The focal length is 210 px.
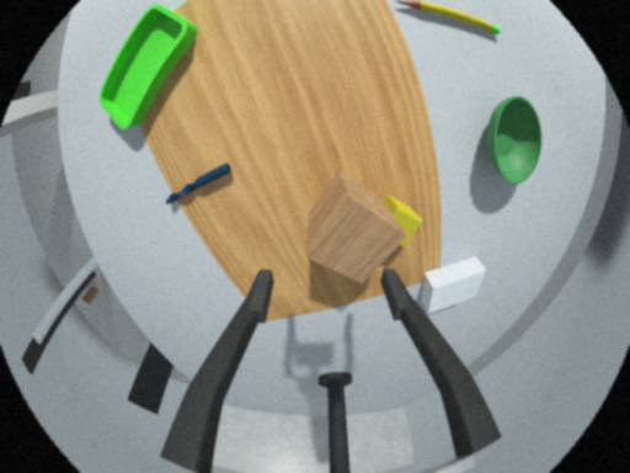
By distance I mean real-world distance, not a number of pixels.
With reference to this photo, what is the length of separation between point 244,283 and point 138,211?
7.01 inches

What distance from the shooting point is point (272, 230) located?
217 millimetres

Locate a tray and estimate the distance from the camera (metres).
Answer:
[159,73], 0.108 metres

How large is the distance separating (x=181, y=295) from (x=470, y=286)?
0.446 meters

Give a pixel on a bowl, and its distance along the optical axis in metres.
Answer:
(514, 138), 0.143 metres

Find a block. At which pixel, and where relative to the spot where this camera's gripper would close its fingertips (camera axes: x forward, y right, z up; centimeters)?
(351, 229), offset (0.6, 1.6, 3.0)

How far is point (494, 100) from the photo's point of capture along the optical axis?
0.422 feet

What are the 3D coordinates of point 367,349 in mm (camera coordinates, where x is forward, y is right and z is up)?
(366, 106, -227)

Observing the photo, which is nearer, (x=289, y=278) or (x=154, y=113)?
(x=154, y=113)

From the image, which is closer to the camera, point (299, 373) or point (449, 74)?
point (449, 74)

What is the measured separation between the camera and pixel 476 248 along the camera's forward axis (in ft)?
0.764

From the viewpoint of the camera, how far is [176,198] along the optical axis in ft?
0.616

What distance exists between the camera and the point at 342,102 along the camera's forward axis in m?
0.150

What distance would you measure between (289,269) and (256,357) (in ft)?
0.947

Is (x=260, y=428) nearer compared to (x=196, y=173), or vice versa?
(x=196, y=173)

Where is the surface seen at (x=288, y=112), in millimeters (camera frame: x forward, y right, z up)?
(154, -23, 106)

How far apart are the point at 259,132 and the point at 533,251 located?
1.644 feet

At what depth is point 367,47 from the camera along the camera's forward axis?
4.71 inches

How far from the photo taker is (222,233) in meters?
0.219

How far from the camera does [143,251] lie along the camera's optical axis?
236 millimetres

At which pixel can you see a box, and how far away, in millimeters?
[452, 283], 225 millimeters
